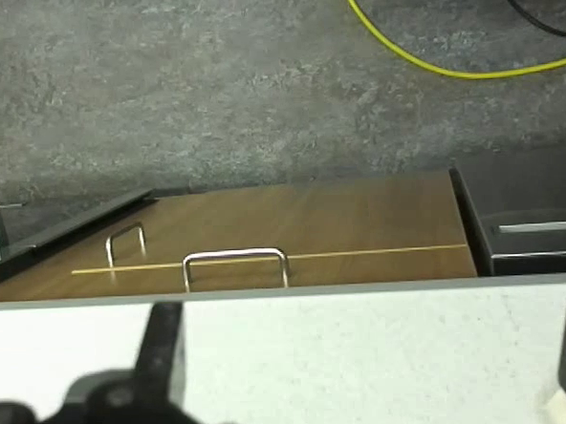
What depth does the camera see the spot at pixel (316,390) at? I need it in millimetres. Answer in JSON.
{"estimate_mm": 582}

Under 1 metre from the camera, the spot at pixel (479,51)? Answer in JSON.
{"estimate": false}

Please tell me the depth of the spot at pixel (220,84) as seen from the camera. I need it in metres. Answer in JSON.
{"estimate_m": 1.449}

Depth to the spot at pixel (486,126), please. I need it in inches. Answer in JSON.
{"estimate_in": 53.4}

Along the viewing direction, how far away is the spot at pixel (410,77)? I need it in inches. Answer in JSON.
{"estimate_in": 54.0}

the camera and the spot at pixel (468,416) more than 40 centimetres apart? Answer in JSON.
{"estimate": true}

